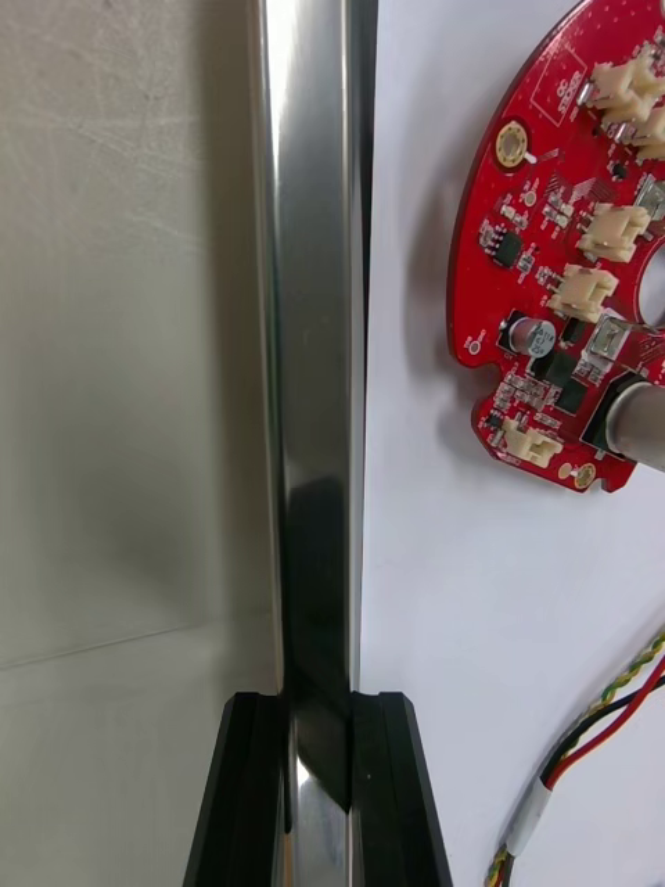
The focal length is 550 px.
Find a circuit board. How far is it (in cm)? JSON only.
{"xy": [557, 226], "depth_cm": 10.3}
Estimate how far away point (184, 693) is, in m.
0.119
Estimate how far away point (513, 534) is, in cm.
13.3
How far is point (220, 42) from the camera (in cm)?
8.5
